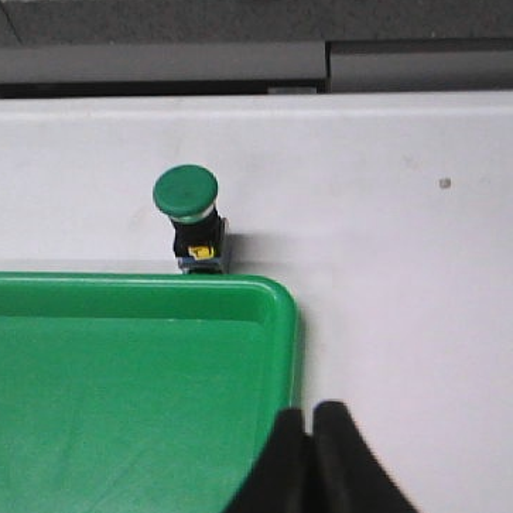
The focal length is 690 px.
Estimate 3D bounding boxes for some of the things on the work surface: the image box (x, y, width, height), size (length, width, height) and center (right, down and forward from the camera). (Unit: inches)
black bottle with green cap: [153, 164, 75, 109]; [1.5, 1.4, 3.0]; [-1.4, -0.6, 17.2] in

